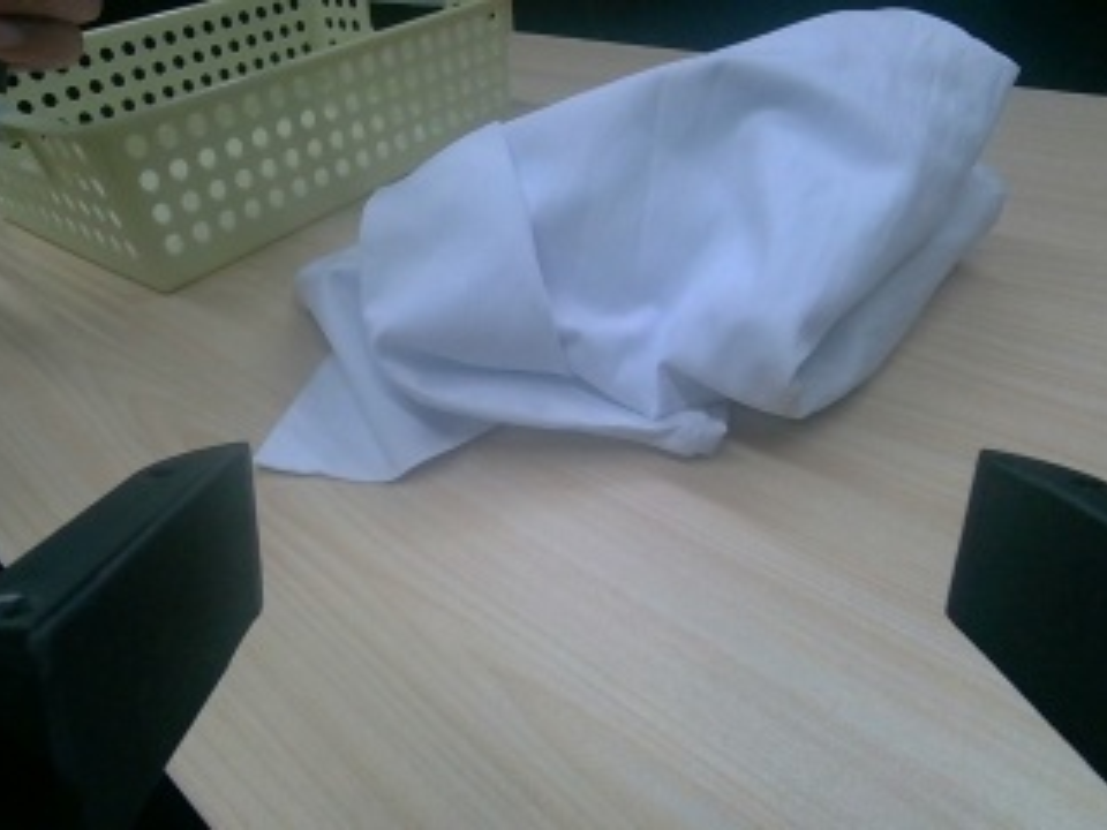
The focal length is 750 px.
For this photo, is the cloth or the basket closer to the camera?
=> the cloth
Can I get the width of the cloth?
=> 12.4 cm
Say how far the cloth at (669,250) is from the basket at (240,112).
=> 23.0 cm
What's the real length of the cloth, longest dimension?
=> 25.2 cm
